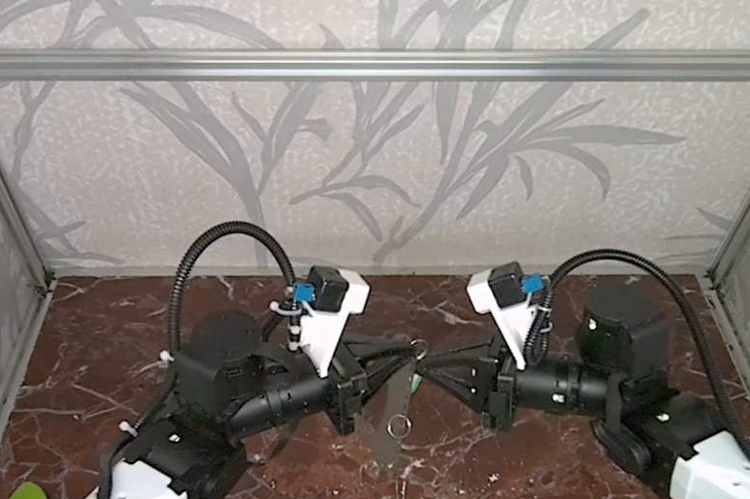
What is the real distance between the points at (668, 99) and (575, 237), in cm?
27.3
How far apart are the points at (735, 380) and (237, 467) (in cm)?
86.4
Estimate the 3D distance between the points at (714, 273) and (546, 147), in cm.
42.1
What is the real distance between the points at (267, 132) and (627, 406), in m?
0.69
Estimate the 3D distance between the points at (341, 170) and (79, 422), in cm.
55.1
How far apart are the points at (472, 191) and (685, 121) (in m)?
0.33
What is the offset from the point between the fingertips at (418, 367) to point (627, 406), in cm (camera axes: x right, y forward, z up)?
16.9, -10.5, -2.9
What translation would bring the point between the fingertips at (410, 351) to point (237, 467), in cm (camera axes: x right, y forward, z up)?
-15.4, -9.7, -9.6
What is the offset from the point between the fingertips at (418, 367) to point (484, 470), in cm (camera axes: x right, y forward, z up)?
12.0, 28.4, -15.8
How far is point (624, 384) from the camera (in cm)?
60.1
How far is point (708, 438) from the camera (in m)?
0.57
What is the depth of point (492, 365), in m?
0.66
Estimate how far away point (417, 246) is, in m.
1.25
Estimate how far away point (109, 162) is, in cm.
110.5
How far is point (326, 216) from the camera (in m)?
1.19
